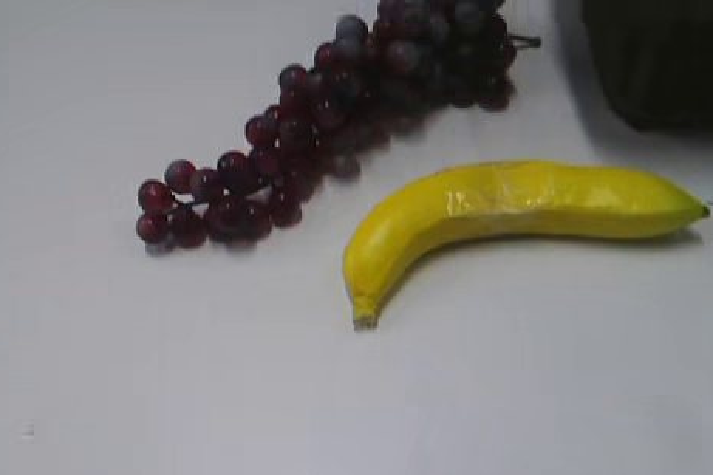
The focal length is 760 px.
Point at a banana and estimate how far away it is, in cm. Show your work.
Pixel: (515, 215)
Edge pixels: (343, 268), (653, 173)
Apparent span = √((653 − 343)² + (268 − 173)²) = 324 px
Physical span ≈ 15.6 cm
Depth = focal length × physical span / apparent span = 760 × 15.6 / 324 = 36.6 cm
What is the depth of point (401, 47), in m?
0.39
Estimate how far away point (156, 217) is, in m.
0.39
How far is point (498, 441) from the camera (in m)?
0.34
